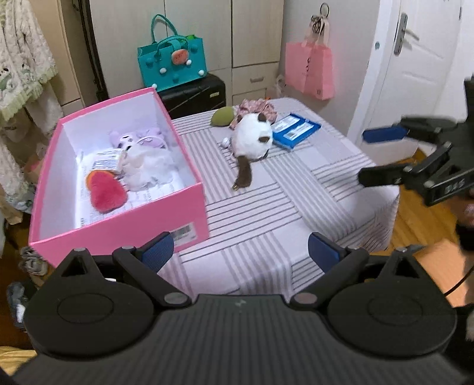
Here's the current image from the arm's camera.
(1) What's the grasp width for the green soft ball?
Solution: 0.046m
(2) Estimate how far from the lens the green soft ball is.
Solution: 0.446m
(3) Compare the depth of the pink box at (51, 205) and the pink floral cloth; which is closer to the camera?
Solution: the pink box
